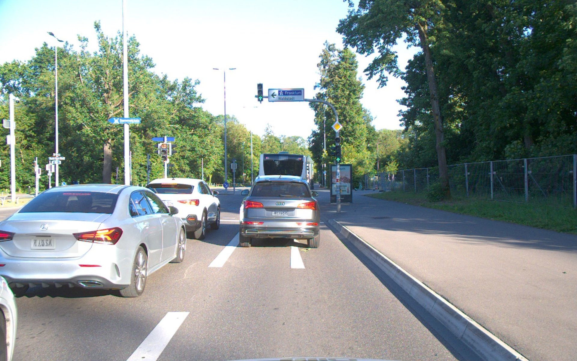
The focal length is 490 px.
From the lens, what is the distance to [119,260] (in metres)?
5.77

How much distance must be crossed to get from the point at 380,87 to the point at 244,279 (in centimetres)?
2398

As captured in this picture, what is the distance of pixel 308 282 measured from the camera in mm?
7424

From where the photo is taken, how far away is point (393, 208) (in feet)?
77.8

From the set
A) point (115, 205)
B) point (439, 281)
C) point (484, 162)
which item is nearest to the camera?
point (115, 205)

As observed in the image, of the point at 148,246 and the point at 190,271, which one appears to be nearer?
the point at 148,246

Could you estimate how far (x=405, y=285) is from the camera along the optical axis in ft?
24.0

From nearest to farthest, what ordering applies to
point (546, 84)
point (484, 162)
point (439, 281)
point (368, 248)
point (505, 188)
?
1. point (439, 281)
2. point (368, 248)
3. point (546, 84)
4. point (505, 188)
5. point (484, 162)

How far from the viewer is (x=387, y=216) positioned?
18879mm

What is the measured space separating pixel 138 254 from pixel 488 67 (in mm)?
25404

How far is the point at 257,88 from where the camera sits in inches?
916

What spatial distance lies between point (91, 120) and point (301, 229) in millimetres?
51500

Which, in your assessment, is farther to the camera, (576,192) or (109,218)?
(576,192)

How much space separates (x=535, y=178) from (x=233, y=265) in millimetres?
16025

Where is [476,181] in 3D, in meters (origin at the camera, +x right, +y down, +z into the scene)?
(10.85, 0.24, 28.69)

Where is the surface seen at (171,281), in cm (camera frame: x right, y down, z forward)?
(-184, 149, 732)

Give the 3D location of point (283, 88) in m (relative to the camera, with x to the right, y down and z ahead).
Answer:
(-0.47, -4.08, 23.47)

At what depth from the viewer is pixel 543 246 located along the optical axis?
9.55m

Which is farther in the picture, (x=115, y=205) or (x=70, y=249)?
(x=115, y=205)

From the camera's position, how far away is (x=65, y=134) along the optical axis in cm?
7417

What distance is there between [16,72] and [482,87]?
70.4 meters

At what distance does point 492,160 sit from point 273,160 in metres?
12.2

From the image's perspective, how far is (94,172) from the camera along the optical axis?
6817cm
